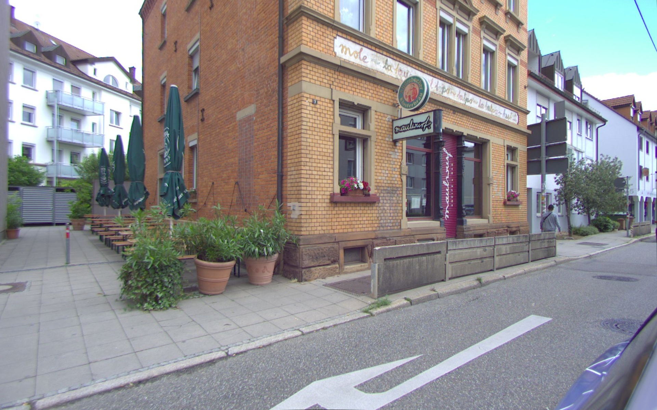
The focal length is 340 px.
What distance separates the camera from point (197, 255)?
5.63 m

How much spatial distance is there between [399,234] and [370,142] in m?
2.33

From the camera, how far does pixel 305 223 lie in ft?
22.0

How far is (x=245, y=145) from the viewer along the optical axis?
8.68m

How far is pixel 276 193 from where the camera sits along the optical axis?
7.41 m

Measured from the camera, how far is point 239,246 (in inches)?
235

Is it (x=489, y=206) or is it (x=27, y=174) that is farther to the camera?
(x=27, y=174)

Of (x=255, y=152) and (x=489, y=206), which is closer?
(x=255, y=152)

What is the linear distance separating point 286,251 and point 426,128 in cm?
406

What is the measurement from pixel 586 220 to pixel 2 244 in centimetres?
3325

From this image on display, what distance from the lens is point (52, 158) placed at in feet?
103

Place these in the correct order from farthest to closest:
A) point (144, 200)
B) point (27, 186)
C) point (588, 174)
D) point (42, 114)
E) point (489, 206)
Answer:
point (42, 114) → point (27, 186) → point (588, 174) → point (489, 206) → point (144, 200)

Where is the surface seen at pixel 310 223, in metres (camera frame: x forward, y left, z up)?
(6.80, 0.27, -0.43)

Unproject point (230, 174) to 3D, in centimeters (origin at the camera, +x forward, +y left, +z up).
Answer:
(938, 258, 72)

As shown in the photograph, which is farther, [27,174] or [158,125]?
[27,174]

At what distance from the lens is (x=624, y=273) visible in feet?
27.3

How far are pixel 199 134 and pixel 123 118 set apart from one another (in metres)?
33.4

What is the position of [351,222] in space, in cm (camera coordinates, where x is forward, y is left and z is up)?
(752, -62, -47)

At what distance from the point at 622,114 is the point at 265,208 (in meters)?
40.0

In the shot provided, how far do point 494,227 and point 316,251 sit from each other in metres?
7.77

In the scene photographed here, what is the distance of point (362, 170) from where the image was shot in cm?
806

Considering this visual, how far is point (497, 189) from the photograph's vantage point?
11980 millimetres

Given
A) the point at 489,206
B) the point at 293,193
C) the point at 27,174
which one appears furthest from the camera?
the point at 27,174
